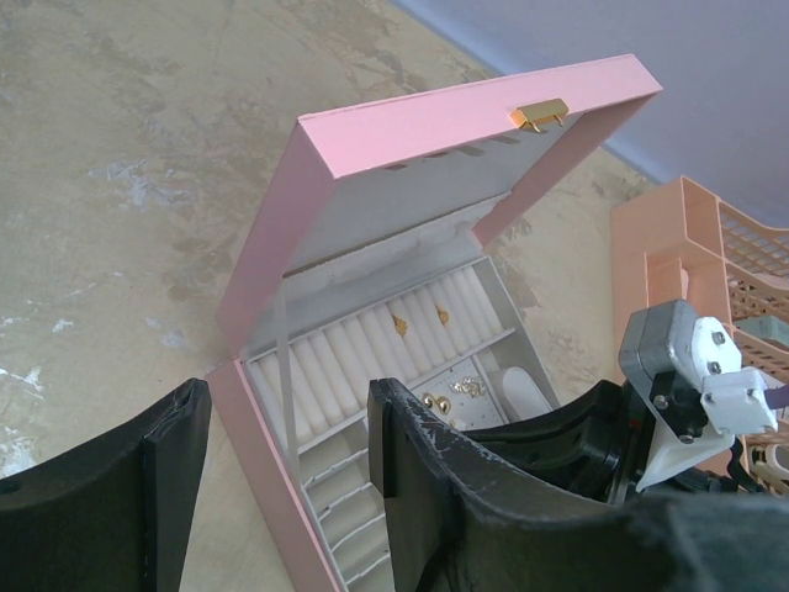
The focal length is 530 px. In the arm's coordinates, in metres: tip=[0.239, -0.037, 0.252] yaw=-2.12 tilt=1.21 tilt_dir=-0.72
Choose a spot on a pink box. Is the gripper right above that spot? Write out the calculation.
Pink box: at (332, 243)
Where the gripper would land: (159, 447)
Gap right in the picture ≈ 0.057 m
Gap up in the picture ≈ 0.100 m
Picture right, in the arm's axes = (cos(yaw), sin(yaw)) = (cos(-2.12), sin(-2.12)) = (-0.522, -0.853)
Picture up, in the arm's axes = (-sin(yaw), cos(yaw)) = (0.853, -0.522)
Move = gap right × picture right + gap up × picture up = 0.057 × (-0.522, -0.853) + 0.100 × (0.853, -0.522) = (0.056, -0.101) m
New position = tip + move = (0.239, -0.037) + (0.056, -0.101) = (0.295, -0.138) m
Distance to move = √(0.056² + (-0.101)²) = 0.115 m
Lined up (within 0.02 m)? 0.115 ≥ 0.02, so no
